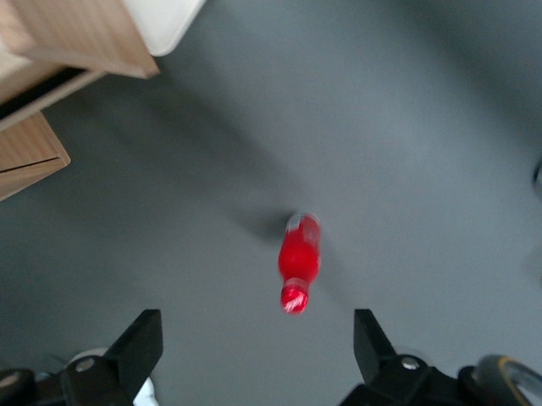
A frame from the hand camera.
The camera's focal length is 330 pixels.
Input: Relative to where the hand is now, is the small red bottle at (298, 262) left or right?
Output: Right.
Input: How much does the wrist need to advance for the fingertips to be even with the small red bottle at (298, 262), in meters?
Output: 0.215 meters.
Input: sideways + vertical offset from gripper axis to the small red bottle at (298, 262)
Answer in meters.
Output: Right: 0.035 meters, then down: 0.043 meters.
